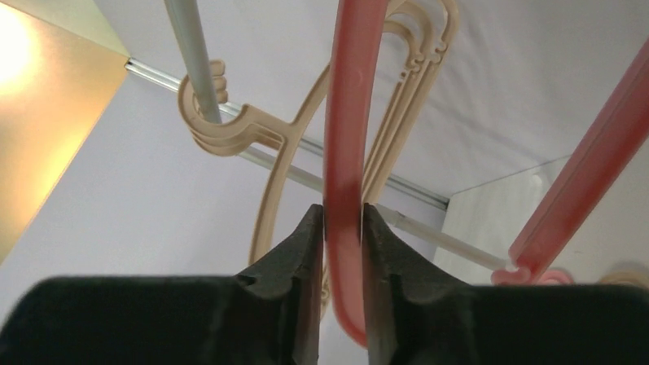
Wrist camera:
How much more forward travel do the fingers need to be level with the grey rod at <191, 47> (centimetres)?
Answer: Looking down the gripper's axis, the fingertips are behind the grey rod at <191, 47> by 18.5 cm.
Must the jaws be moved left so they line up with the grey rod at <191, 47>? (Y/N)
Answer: Y.
